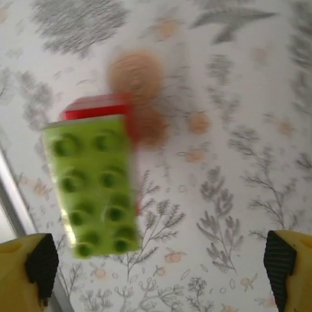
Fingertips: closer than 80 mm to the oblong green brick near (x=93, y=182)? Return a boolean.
true
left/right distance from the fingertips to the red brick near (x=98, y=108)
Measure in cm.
It comes to 3.0 cm left.
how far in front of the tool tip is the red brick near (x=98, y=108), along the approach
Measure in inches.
I'd say 2.8 in.
